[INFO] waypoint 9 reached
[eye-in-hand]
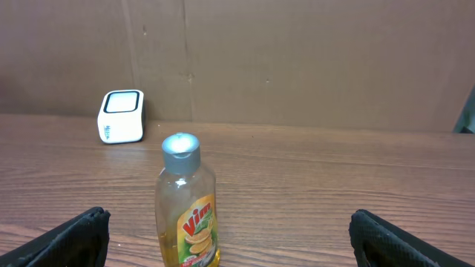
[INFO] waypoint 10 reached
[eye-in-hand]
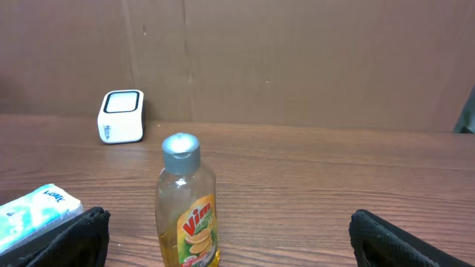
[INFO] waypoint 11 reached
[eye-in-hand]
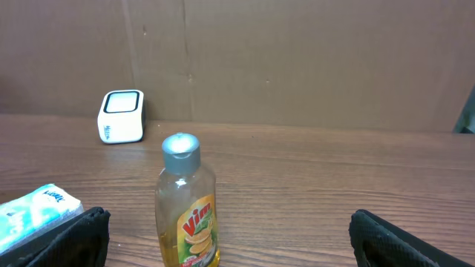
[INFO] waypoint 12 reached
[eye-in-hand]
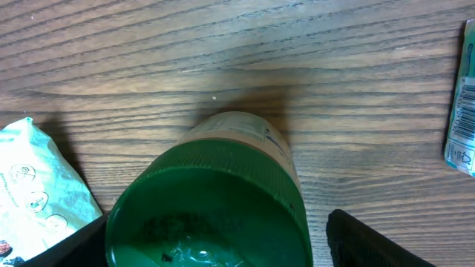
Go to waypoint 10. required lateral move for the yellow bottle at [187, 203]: left
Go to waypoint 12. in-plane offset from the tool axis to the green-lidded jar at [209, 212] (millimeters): 7 left and 23 up
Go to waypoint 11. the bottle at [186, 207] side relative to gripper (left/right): left
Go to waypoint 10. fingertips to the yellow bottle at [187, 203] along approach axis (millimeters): 89
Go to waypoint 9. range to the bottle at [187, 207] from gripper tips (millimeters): 123
